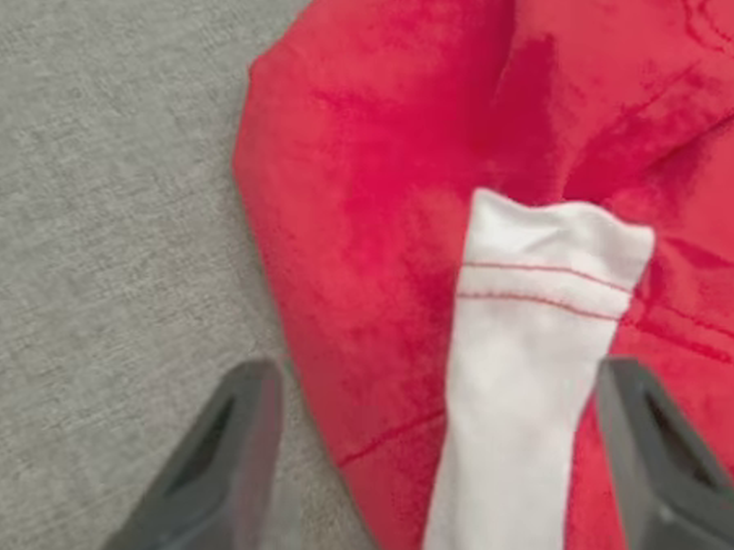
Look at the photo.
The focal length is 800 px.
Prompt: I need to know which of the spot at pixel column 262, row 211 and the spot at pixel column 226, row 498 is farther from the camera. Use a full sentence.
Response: Looking at the spot at pixel column 262, row 211 and the spot at pixel column 226, row 498, the one further back is the spot at pixel column 262, row 211.

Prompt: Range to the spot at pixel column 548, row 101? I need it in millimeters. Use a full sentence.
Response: Seen from the camera, the spot at pixel column 548, row 101 lies at a depth of 160 mm.

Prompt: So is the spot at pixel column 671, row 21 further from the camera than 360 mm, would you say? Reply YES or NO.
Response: NO

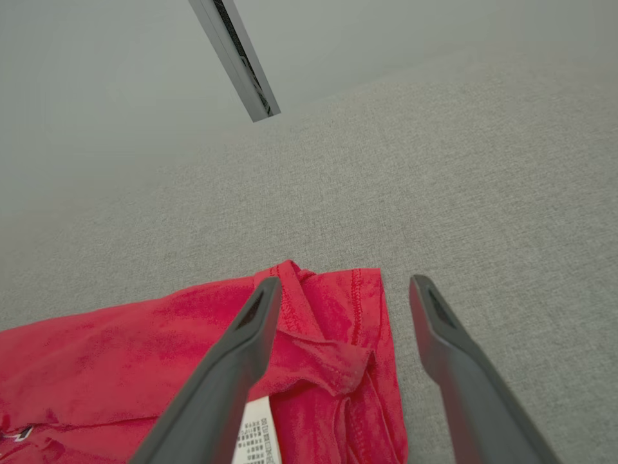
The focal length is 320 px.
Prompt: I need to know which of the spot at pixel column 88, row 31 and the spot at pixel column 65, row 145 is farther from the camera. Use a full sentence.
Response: Looking at the spot at pixel column 88, row 31 and the spot at pixel column 65, row 145, the one further back is the spot at pixel column 65, row 145.

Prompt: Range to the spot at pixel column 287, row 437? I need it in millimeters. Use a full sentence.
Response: Seen from the camera, the spot at pixel column 287, row 437 lies at a depth of 131 mm.

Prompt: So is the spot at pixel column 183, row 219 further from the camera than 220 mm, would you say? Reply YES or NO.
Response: YES

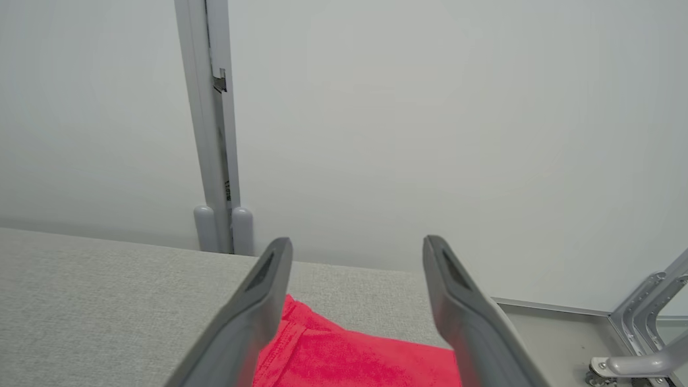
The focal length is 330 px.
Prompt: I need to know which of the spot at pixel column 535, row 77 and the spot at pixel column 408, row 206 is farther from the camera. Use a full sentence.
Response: Looking at the spot at pixel column 535, row 77 and the spot at pixel column 408, row 206, the one further back is the spot at pixel column 408, row 206.

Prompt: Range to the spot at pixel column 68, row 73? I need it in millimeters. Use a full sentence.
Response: Seen from the camera, the spot at pixel column 68, row 73 lies at a depth of 489 mm.

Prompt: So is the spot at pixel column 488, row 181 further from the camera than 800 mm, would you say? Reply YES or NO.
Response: NO

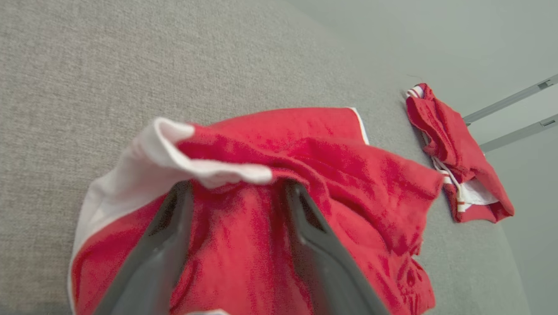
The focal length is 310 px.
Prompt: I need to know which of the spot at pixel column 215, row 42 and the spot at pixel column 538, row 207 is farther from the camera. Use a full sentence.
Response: Looking at the spot at pixel column 215, row 42 and the spot at pixel column 538, row 207, the one further back is the spot at pixel column 538, row 207.

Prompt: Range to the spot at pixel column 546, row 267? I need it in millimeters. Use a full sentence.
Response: Seen from the camera, the spot at pixel column 546, row 267 lies at a depth of 963 mm.

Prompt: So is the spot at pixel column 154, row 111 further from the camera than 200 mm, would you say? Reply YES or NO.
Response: NO

